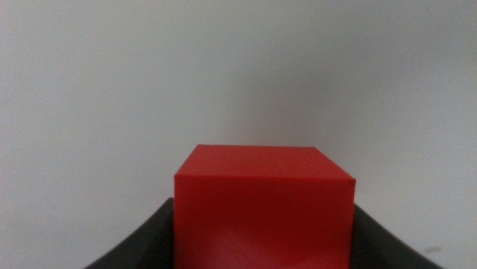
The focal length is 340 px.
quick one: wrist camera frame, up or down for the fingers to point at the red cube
up

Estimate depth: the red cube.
97mm

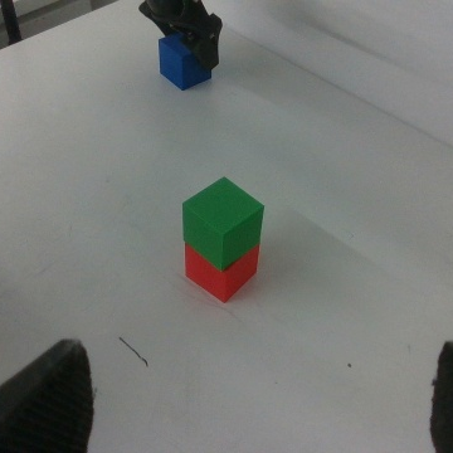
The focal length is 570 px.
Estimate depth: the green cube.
479mm

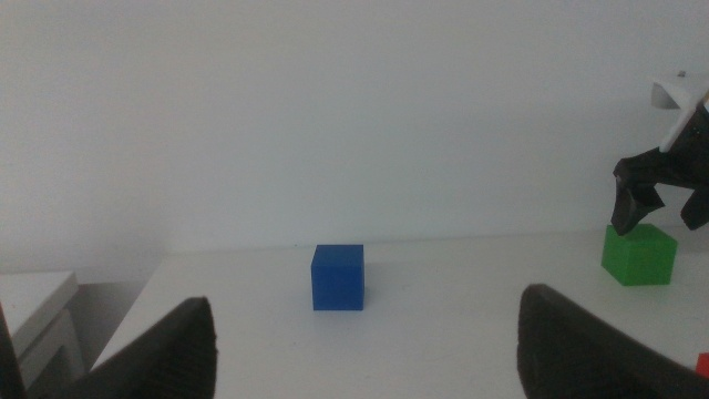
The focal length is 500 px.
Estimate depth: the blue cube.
508mm

